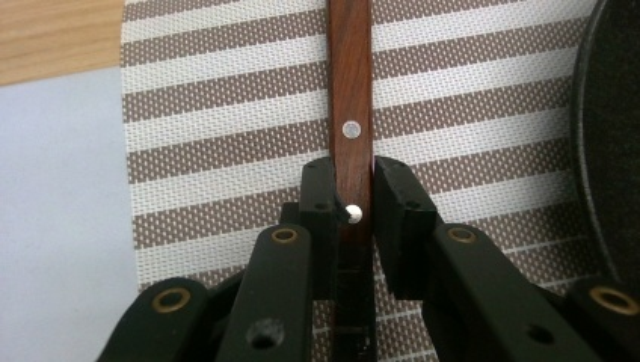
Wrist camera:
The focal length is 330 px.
- Depth estimate for the striped placemat near (227, 113), please.
A) 5.8 cm
B) 11.9 cm
C) 2.8 cm
- B)
- The surface at (27, 83) closer than the surface at (485, 248)?
A) Yes
B) No
- B)
- how much deeper in the frame is the surface at (443, 70) than the surface at (385, 230)
A) 7.6 cm
B) 3.8 cm
- B)
